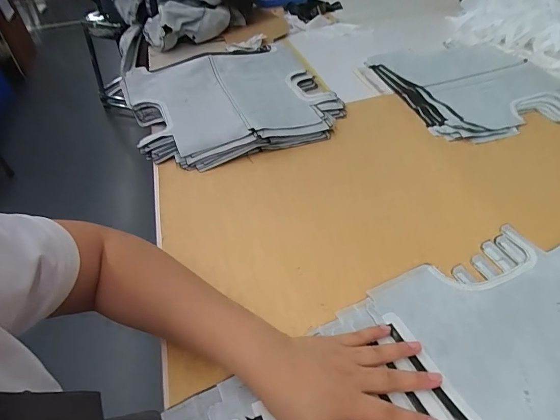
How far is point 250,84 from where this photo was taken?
77.5 centimetres

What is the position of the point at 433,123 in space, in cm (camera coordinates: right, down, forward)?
(27.5, -15.6, 66.1)

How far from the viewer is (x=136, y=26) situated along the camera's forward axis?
115.9 cm

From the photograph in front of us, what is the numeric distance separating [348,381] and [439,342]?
0.111 m

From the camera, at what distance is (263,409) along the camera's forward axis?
1.086 ft

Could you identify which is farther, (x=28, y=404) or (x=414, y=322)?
(x=414, y=322)

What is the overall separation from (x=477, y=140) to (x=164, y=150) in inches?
20.67

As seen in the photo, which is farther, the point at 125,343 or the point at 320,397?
the point at 125,343

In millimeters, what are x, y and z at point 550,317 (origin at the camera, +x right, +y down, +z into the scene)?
(282, 112, 385)

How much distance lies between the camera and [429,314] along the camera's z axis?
15.37 inches

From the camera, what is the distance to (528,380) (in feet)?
1.116

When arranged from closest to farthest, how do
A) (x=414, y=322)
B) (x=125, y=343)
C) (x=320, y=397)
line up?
(x=320, y=397)
(x=414, y=322)
(x=125, y=343)

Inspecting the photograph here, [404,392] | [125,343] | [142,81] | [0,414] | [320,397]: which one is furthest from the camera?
[142,81]

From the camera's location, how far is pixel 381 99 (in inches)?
29.15

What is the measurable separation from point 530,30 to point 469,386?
86.4cm

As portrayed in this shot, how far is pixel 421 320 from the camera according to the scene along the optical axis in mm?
385

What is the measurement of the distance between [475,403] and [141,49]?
1.235m

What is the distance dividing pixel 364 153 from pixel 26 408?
1.920ft

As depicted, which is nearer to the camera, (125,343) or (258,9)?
(125,343)

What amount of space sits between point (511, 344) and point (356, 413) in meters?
0.177

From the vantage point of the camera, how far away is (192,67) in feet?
2.473

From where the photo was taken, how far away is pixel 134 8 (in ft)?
3.767

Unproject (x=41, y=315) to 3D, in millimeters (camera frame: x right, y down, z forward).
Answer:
(-196, 87, 303)
